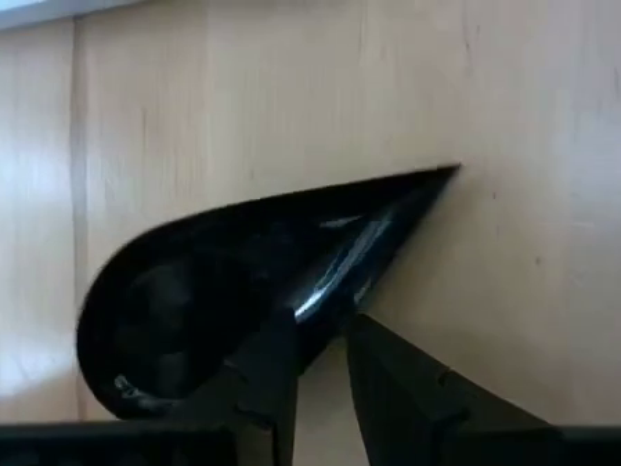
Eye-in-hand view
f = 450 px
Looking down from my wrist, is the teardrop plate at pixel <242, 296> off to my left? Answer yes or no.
yes

